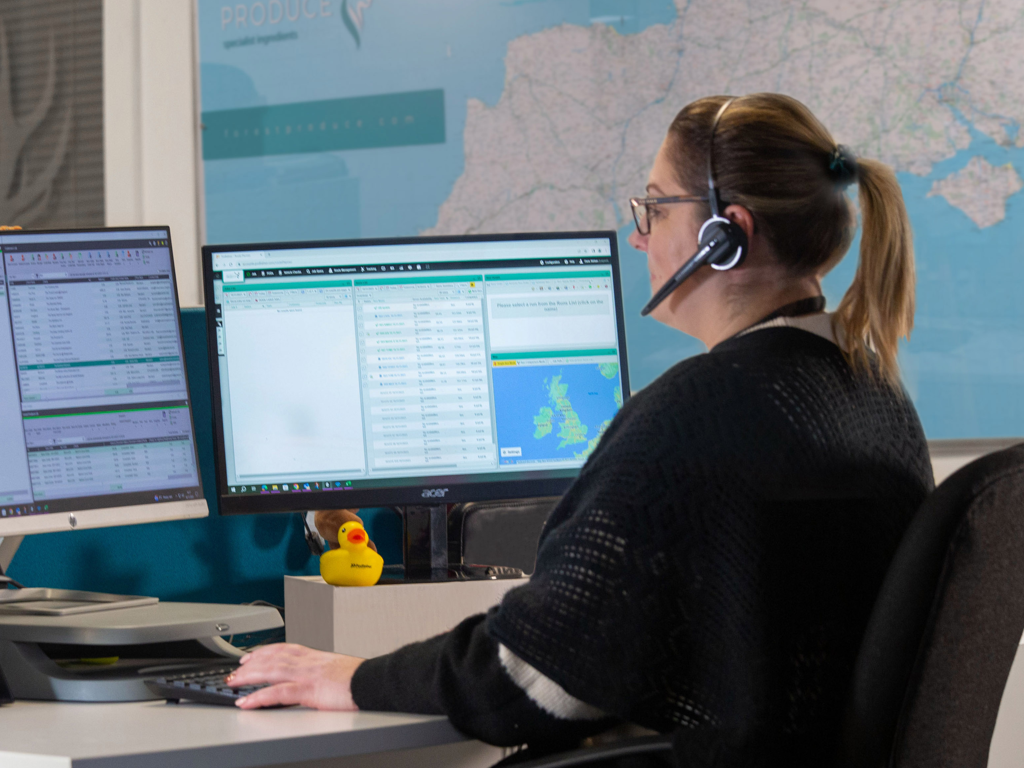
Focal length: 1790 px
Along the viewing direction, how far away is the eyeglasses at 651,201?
1964 millimetres
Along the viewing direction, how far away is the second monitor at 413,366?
2220 millimetres
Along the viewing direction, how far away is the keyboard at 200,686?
1800 millimetres
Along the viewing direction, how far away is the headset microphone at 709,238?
1856 millimetres
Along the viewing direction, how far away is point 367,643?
2106 millimetres
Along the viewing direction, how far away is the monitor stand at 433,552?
2267 millimetres
